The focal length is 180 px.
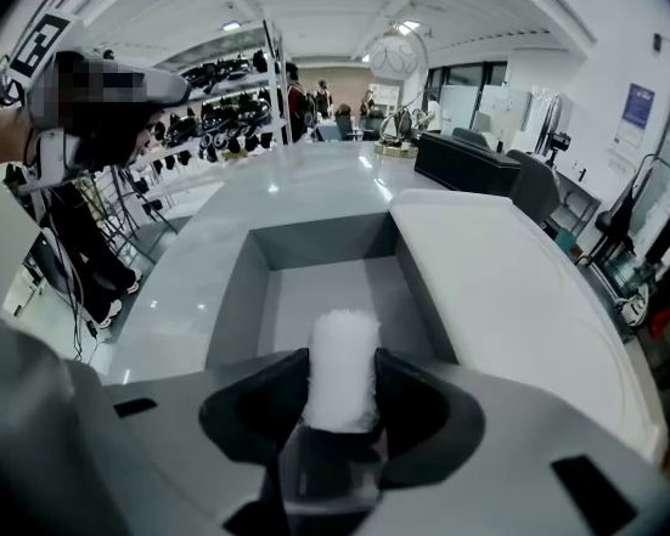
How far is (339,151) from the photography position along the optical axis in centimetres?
53.1

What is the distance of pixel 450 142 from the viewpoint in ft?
0.916

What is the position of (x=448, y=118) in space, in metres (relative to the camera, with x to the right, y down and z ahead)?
(2.429, -3.256, 2.874)

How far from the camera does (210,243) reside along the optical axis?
222 millimetres

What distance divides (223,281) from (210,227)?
0.124 meters

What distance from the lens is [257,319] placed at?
0.154 metres

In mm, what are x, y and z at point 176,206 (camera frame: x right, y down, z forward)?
(-2286, -867, 2115)

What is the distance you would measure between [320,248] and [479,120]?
3.422m

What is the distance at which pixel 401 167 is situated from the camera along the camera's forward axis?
41.7cm

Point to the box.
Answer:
(240, 293)

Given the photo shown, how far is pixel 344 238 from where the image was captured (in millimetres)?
161

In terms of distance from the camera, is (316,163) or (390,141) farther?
(390,141)

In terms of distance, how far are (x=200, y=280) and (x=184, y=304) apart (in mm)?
32

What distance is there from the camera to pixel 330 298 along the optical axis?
159 millimetres

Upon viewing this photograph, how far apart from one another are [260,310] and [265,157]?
560mm

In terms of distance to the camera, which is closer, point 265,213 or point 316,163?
point 265,213

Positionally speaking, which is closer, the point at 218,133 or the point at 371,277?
the point at 371,277

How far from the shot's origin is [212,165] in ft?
5.878
